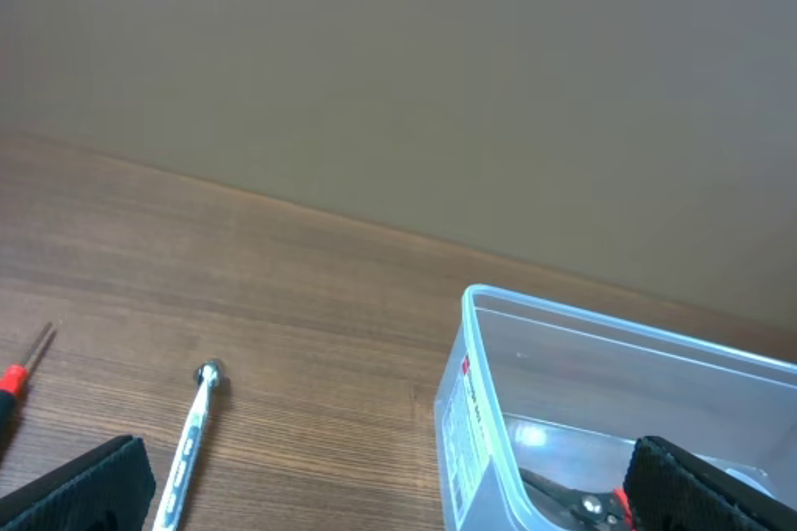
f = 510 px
the container at (570, 380) forward offset from the gripper tips along the approach axis - 0.232 m
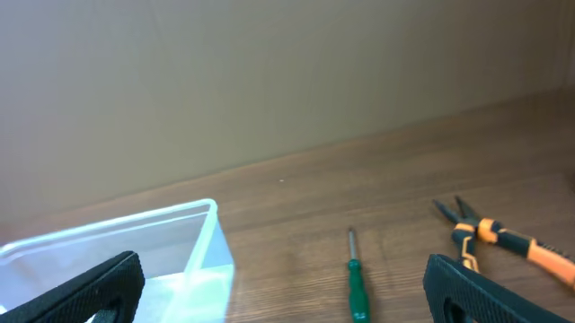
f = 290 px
the pliers at (473, 227) forward offset from the gripper tips along the approach axis - 0.175 m
